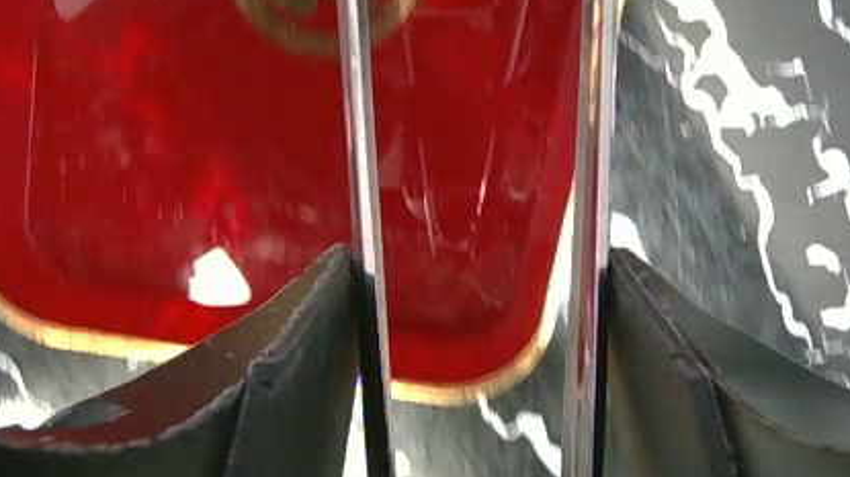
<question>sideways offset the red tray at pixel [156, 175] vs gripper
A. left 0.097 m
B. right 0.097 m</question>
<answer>A</answer>
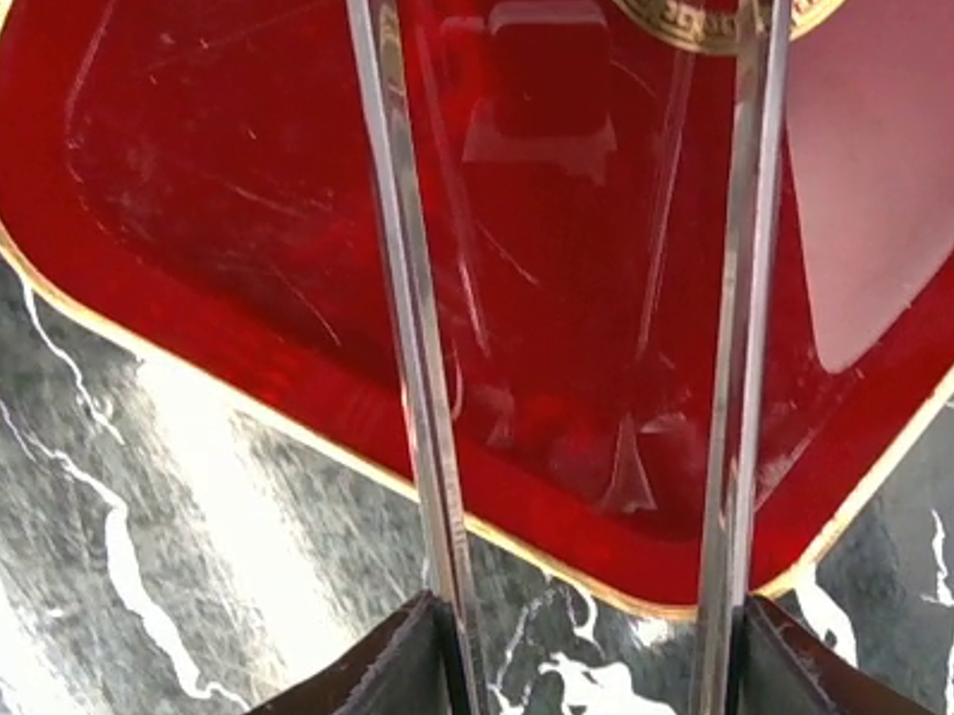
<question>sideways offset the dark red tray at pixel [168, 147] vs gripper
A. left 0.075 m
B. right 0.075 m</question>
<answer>A</answer>
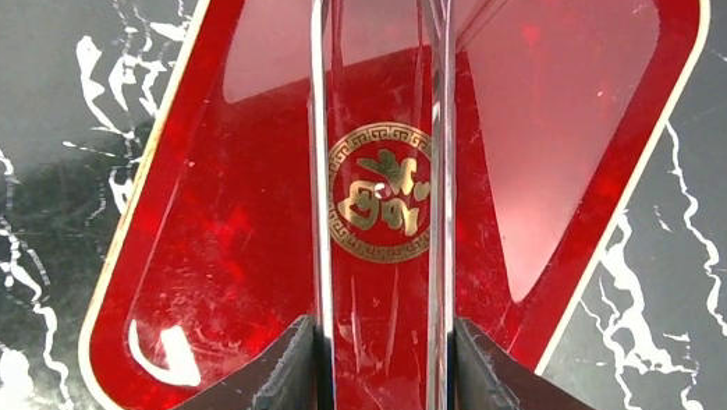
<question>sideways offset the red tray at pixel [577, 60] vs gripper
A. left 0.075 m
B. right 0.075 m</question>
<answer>B</answer>
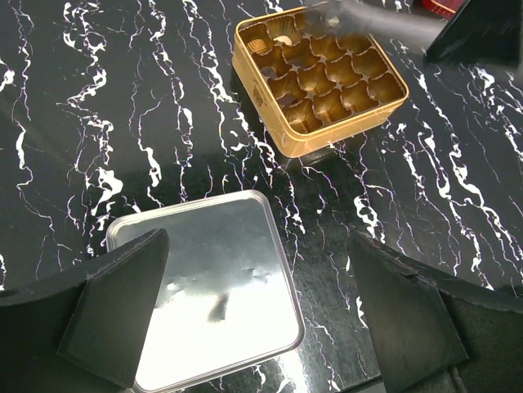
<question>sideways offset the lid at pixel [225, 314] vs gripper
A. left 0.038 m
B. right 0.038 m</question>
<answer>A</answer>
